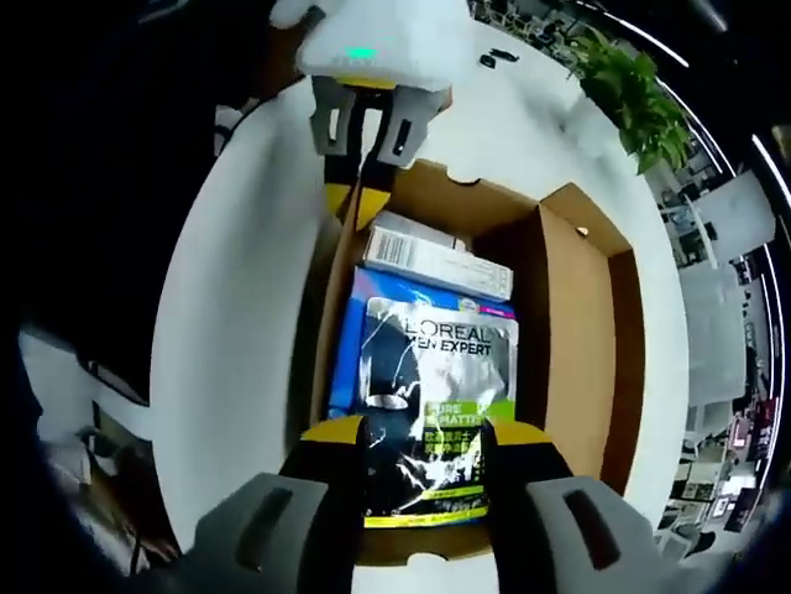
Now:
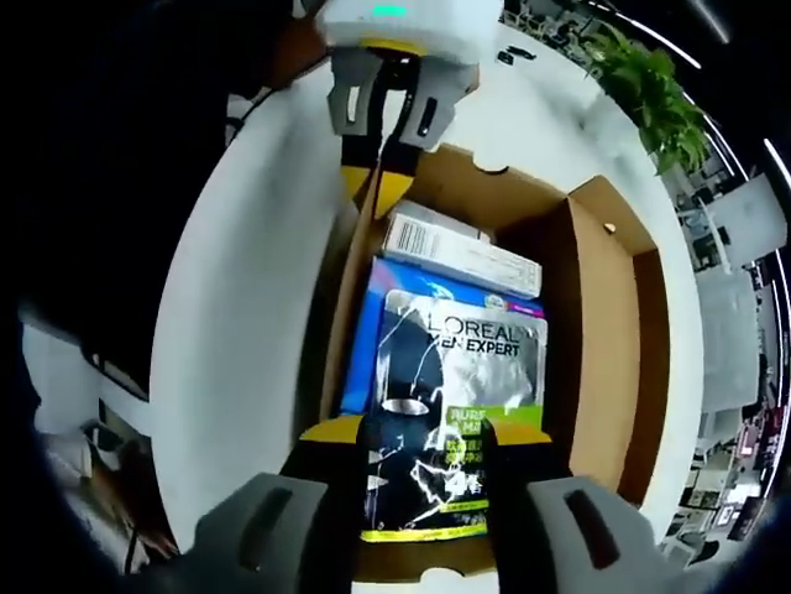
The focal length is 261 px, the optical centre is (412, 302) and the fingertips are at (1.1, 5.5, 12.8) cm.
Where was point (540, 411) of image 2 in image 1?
[513, 406]
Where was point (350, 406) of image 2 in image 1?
[338, 403]
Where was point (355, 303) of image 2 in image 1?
[339, 309]
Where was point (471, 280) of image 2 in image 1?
[445, 285]
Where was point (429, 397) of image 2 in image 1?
[407, 393]
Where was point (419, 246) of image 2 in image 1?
[397, 256]
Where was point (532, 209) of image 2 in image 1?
[505, 217]
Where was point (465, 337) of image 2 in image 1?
[439, 338]
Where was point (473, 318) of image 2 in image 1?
[447, 321]
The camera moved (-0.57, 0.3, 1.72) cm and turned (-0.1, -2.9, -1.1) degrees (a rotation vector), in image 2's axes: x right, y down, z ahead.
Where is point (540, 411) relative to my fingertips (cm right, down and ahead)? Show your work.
Match in image 1: (513, 406)
Lens distortion: too large to triangulate
Estimated depth ≈ 15.9 cm
Right of the camera ≈ 9.2 cm
Down from the camera ≈ 7.7 cm
From the fingertips = (right, down, depth) - fingertips = (9.2, 7.7, 15.9) - (1.1, 5.5, 12.8) = (8.1, 2.2, 3.1) cm
Between the fingers? no
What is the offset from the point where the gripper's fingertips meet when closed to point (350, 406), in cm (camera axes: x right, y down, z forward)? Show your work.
Match in image 1: (338, 403)
Lens distortion: small
Corrected for the turn = (338, 403) rotated by (0.1, 2.9, 1.1) degrees = (350, 400)
Disparity in y = 400 - 406 = -6 px, too small to triangulate
Estimated depth ≈ 13.9 cm
Right of the camera ≈ -3.6 cm
Down from the camera ≈ 6.0 cm
From the fingertips = (right, down, depth) - fingertips = (-3.6, 6.0, 13.9) - (1.1, 5.5, 12.8) = (-4.7, 0.5, 1.1) cm
Between the fingers? maybe
